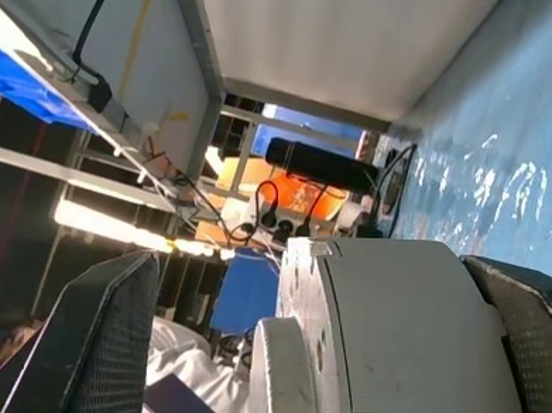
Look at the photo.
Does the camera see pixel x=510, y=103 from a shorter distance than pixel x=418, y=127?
Yes.

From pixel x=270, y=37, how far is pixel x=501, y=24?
~38.0 cm.

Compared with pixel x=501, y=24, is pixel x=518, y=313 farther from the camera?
No.

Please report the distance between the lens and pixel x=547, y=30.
~48.1 cm.

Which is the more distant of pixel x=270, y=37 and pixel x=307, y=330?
Pixel x=270, y=37.

